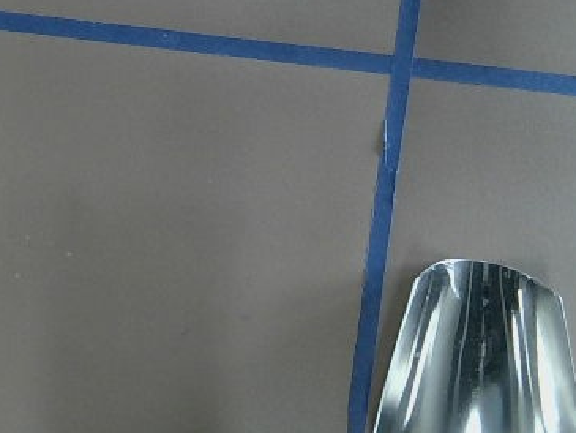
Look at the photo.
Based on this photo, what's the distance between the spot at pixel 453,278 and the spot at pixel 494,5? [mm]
140 mm.

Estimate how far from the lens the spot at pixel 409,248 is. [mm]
374 mm.

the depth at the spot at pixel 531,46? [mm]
378 mm.

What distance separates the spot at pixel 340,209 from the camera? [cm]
37.4 cm.

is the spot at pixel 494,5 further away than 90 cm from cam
No.

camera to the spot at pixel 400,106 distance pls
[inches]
14.8 in.

